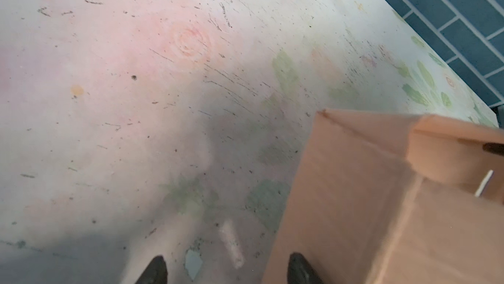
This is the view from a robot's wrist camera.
Input: In the wrist camera, up or down from the end effector centerline, how far is the cardboard at (377,229)? Reply in plain English.
Output: In the gripper frame, the vertical correction needed to align with the cardboard at (377,229) is 3.3 centimetres up.
Input: Is the cardboard at (377,229) sitting left or right of the fingertips? Reply in plain English.
Output: With the gripper as reference, the cardboard at (377,229) sits to the right.
